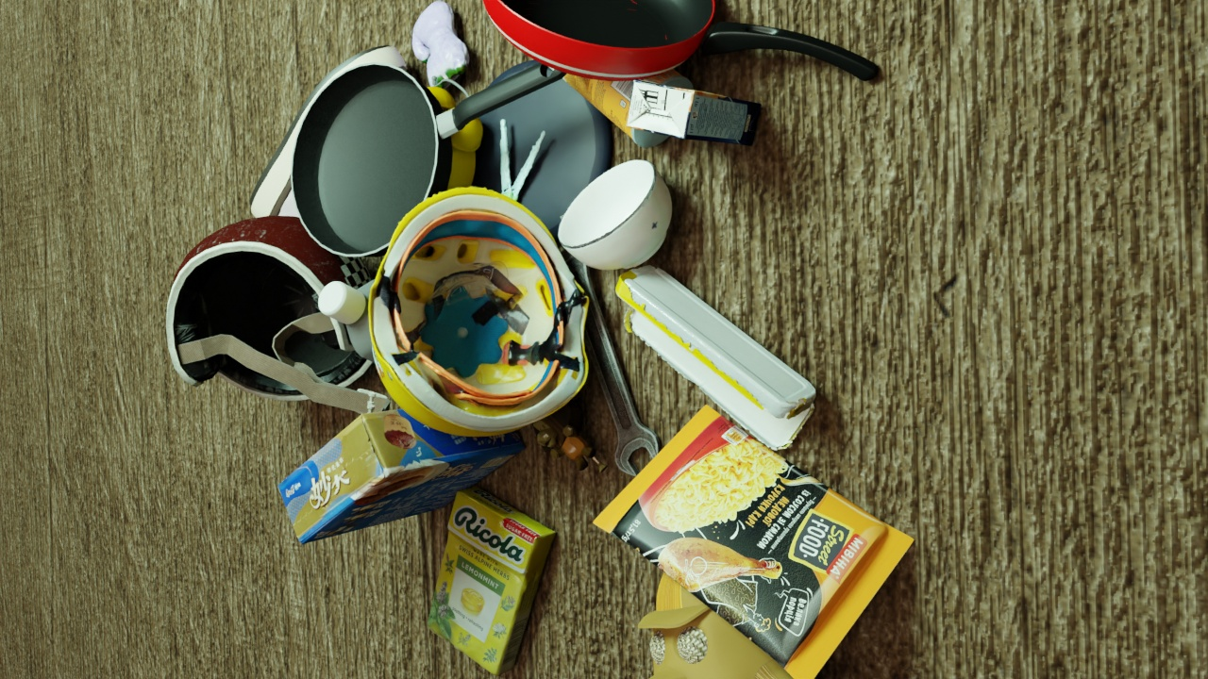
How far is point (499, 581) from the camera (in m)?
0.941
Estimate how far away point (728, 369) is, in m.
0.748
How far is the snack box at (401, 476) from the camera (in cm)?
91.3
